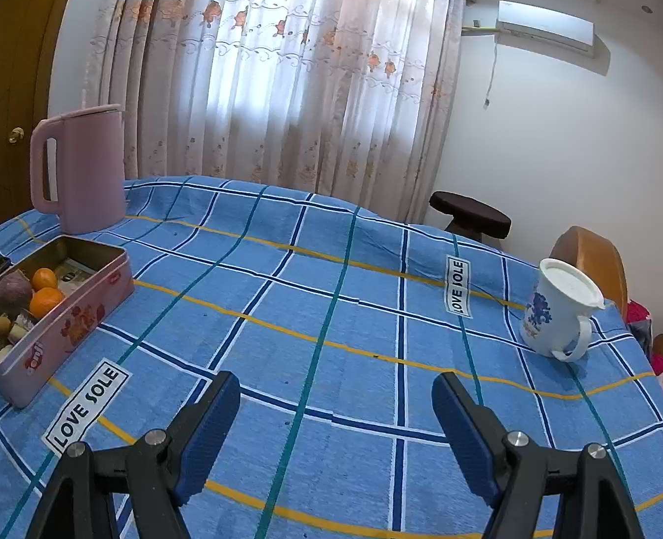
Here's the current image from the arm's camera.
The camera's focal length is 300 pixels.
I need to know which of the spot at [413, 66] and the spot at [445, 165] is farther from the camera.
The spot at [445, 165]
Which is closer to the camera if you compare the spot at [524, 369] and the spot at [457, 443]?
The spot at [457, 443]
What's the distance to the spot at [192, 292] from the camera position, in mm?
304 millimeters
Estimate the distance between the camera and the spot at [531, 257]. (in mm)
2057 millimeters
